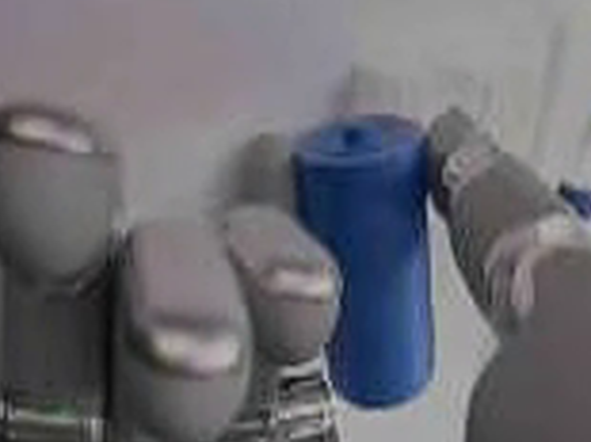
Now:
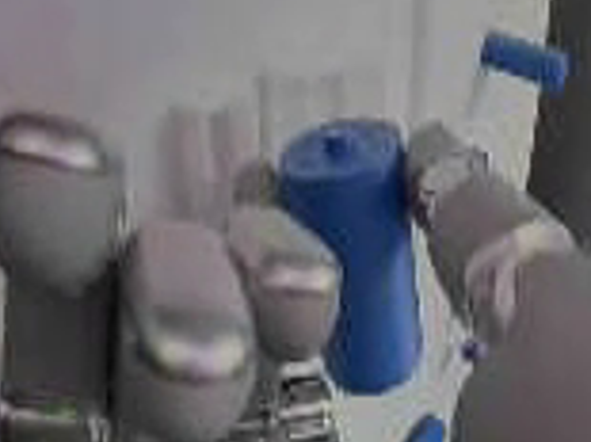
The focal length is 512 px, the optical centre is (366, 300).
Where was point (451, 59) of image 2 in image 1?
[574, 85]
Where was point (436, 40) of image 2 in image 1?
[565, 62]
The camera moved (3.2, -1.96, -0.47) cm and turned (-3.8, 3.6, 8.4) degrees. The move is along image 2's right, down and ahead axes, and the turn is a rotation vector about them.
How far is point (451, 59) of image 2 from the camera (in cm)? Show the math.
Same point in image 1: (574, 85)
Lens distortion: too large to triangulate
Depth ≈ 23.6 cm
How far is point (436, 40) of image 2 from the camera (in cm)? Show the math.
Same point in image 1: (565, 62)
Lens distortion: too large to triangulate
Depth ≈ 22.3 cm
